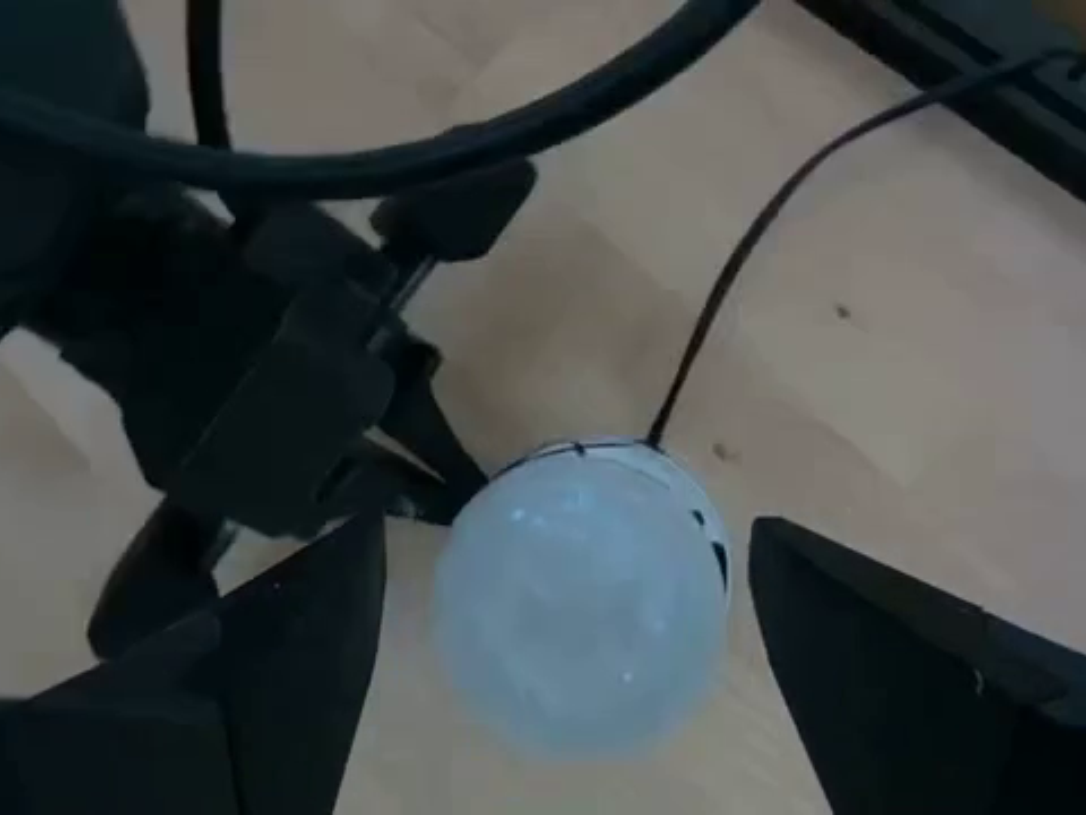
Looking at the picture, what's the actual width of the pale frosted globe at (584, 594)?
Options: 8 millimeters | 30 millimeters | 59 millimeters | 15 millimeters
59 millimeters
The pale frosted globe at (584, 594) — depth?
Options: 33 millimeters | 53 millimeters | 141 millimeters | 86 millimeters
141 millimeters
